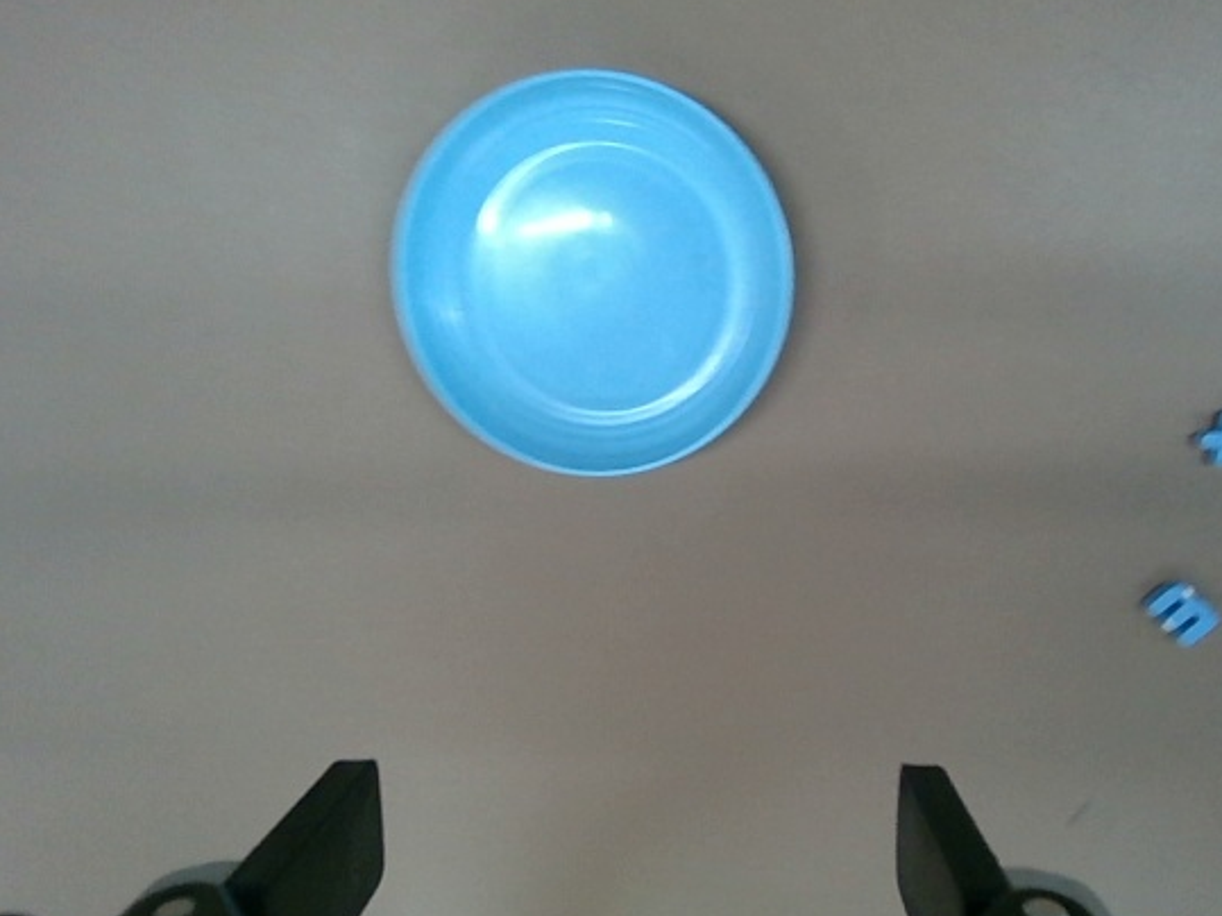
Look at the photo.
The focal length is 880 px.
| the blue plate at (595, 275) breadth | 20.2 centimetres |
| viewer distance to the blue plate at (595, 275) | 45.3 centimetres |
